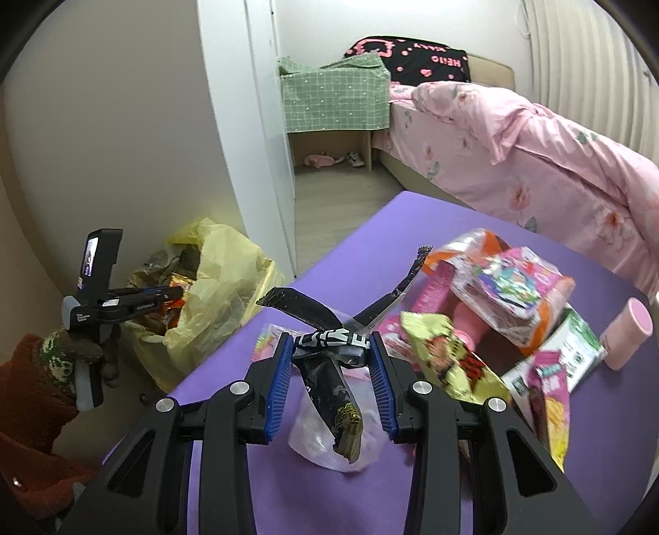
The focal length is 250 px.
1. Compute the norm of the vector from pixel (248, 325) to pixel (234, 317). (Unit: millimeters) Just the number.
38
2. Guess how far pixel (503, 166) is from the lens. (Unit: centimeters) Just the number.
56.2
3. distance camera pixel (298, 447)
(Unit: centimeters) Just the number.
15.7
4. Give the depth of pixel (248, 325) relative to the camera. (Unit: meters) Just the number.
0.254
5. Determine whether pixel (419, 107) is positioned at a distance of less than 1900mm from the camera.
Yes.
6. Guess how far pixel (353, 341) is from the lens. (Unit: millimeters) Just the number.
104
